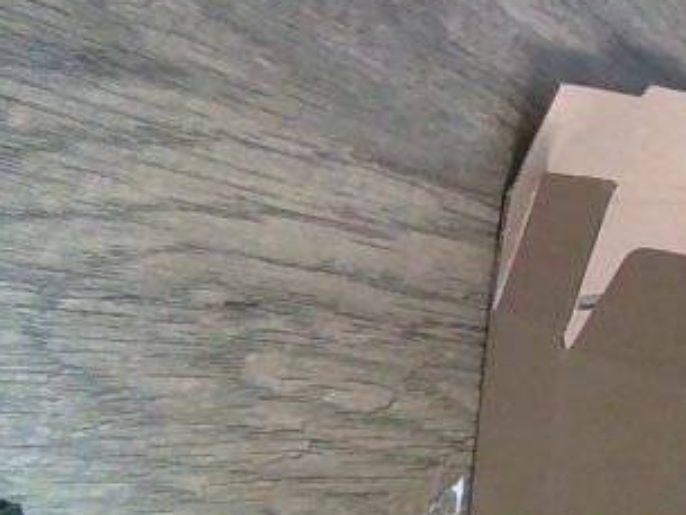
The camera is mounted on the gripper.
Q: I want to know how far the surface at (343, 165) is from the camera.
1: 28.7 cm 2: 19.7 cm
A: 2
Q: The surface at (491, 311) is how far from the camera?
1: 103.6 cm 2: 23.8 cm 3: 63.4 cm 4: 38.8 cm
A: 2
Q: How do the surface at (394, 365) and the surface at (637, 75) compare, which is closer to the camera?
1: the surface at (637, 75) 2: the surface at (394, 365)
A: 2
